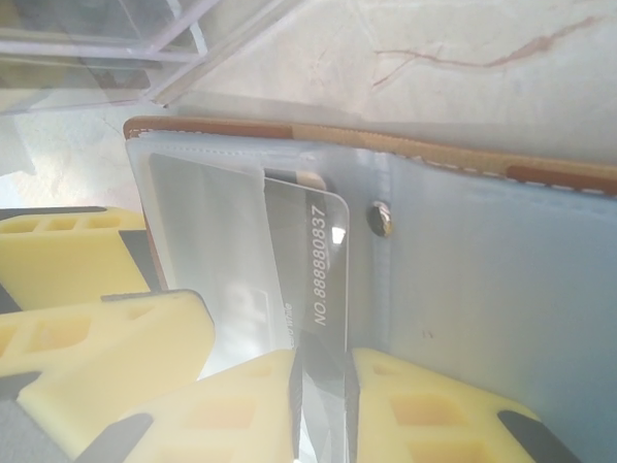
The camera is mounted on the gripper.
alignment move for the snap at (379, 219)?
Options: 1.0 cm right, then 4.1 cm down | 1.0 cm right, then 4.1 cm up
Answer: 1.0 cm right, then 4.1 cm up
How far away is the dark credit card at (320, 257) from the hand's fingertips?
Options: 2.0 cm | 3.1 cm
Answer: 3.1 cm
